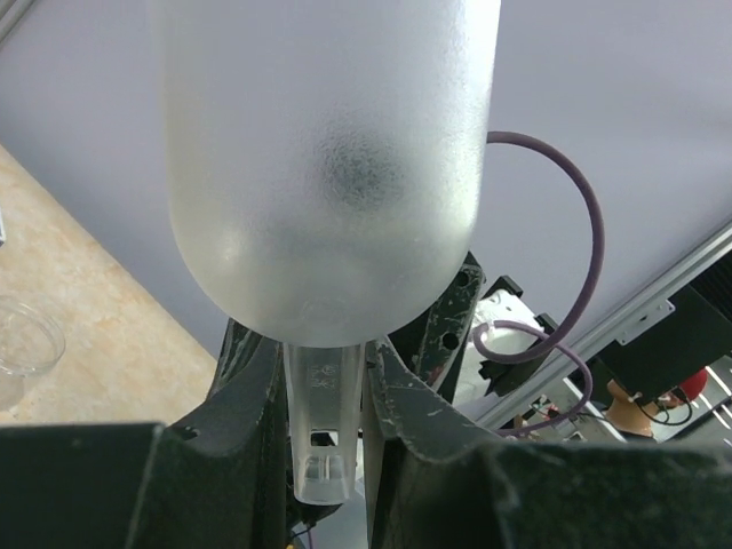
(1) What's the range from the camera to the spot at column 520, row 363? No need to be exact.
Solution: 55 centimetres
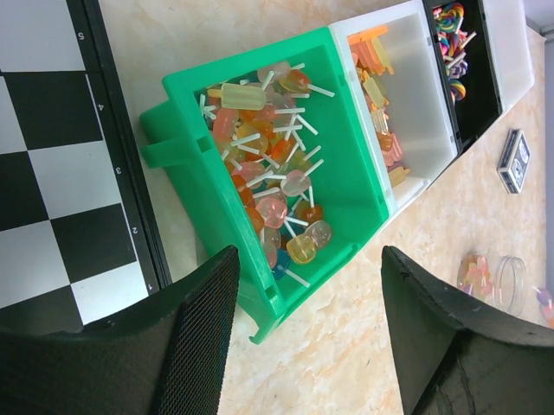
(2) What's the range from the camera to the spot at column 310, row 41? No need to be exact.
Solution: 23 centimetres
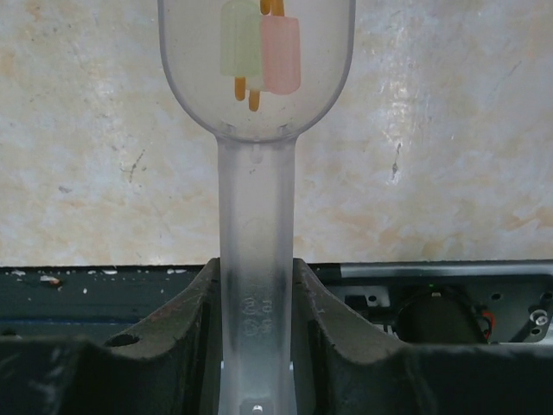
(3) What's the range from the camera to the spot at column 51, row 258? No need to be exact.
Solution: 34 centimetres
